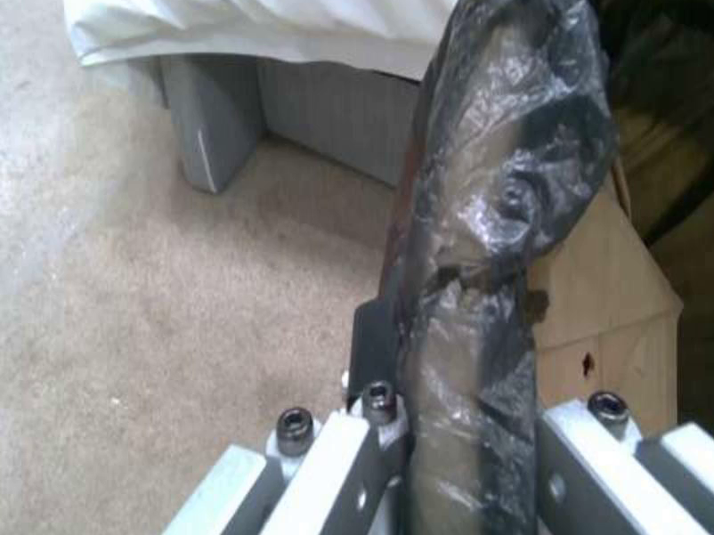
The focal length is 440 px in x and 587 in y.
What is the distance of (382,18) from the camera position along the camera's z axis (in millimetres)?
388

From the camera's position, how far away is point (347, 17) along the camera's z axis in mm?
399

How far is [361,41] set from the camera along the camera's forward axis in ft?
1.380

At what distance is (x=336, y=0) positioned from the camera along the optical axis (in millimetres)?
393

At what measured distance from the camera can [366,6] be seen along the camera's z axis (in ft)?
1.267

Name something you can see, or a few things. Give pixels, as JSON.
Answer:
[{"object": "brown paper bag", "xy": [607, 301]}]
